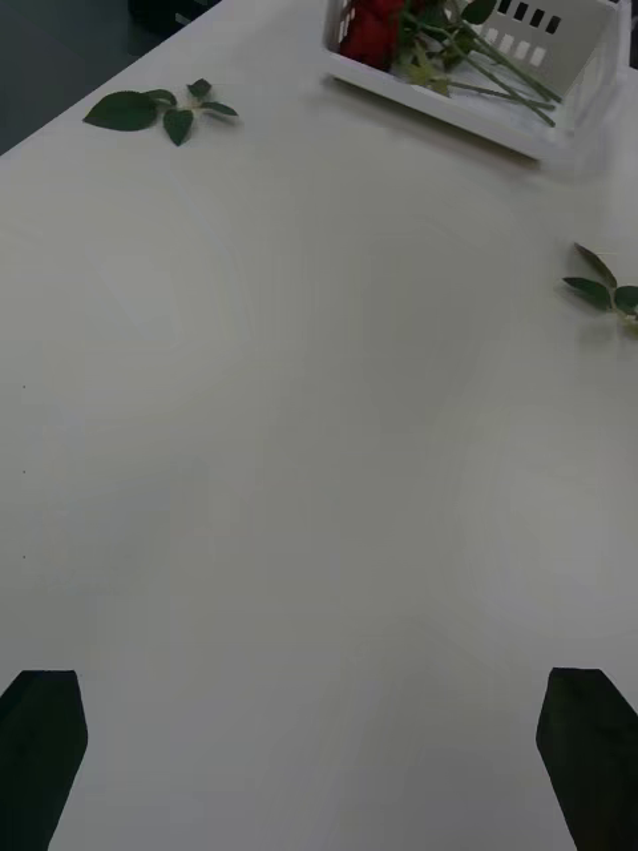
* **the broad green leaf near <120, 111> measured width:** 7 cm
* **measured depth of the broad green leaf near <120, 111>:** 55 cm
